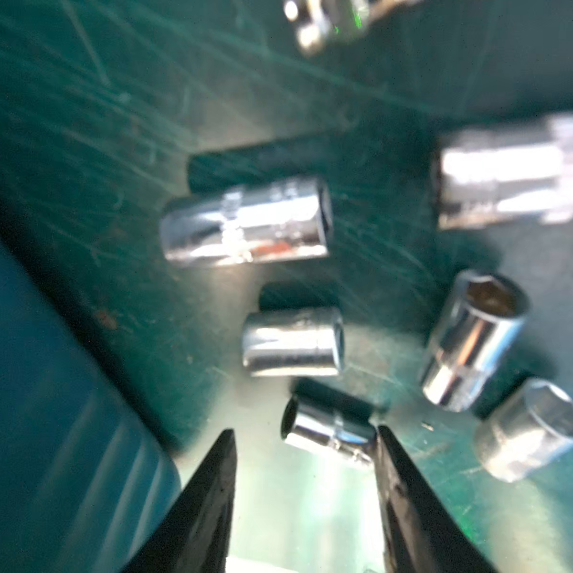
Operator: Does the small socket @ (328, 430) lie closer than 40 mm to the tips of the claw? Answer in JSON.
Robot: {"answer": true}
